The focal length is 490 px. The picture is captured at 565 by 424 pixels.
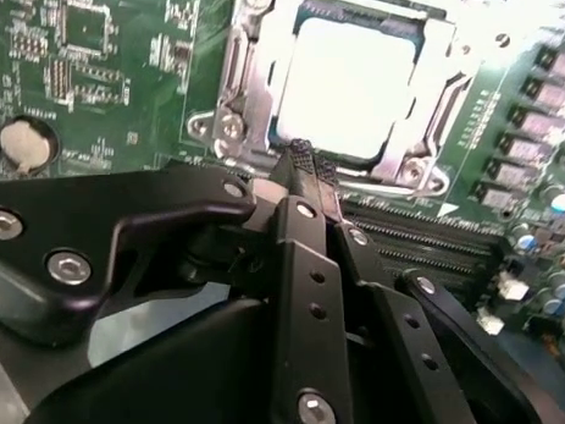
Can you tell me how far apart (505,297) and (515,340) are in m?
0.040

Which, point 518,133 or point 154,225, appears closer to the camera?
point 154,225

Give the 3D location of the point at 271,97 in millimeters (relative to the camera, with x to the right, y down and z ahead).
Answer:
(-4, -40, 169)

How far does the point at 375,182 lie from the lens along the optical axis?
0.189 meters

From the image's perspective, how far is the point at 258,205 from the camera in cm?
12.1

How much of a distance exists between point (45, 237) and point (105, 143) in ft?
0.410

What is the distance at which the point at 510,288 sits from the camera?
193 millimetres

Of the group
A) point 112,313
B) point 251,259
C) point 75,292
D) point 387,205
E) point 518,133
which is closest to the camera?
point 75,292

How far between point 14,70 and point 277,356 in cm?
16.3

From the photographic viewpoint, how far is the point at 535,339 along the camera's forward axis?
0.227m

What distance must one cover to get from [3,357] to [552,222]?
198 mm

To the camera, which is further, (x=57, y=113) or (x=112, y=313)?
(x=57, y=113)

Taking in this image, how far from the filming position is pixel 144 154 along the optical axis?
191 mm

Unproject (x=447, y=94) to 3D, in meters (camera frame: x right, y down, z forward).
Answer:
(0.056, -0.040, 0.167)

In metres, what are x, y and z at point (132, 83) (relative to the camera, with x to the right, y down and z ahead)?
(-0.055, -0.047, 0.176)

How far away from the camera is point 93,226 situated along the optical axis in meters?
0.080

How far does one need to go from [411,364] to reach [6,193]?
0.072 m

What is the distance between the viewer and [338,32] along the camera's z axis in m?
0.156

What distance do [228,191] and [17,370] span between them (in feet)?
0.194

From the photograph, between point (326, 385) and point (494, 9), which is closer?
point (326, 385)

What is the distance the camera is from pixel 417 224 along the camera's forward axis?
199mm

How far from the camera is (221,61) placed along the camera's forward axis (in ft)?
0.557

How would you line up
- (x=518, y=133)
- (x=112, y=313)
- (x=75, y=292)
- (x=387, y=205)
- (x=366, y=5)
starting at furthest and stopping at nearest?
(x=387, y=205), (x=518, y=133), (x=366, y=5), (x=112, y=313), (x=75, y=292)
